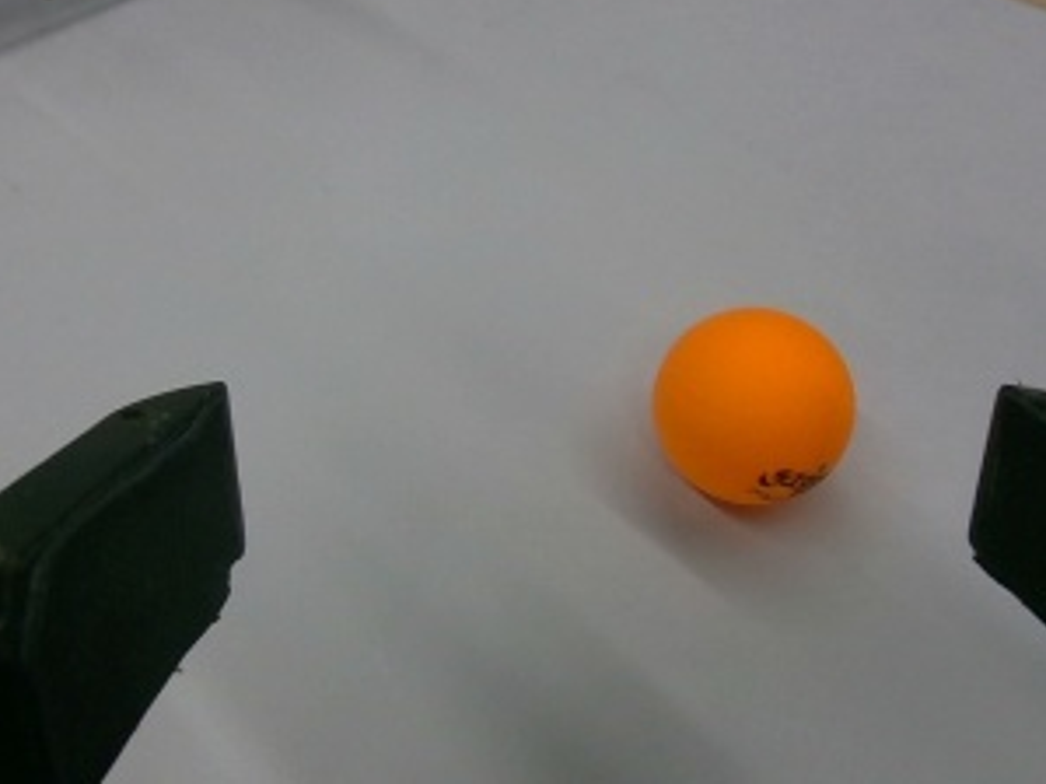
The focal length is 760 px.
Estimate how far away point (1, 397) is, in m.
0.178
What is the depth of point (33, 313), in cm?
19.2
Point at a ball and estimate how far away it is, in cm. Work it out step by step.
Location: (753, 404)
Opposite edges: (652, 409), (855, 409)
Apparent size = 855 - 652 = 203 px
Physical size ≈ 3.8 cm
Distance from the camera = focal length * physical size / apparent size = 760 * 3.8 / 203 = 14.2 cm
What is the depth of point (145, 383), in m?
0.181
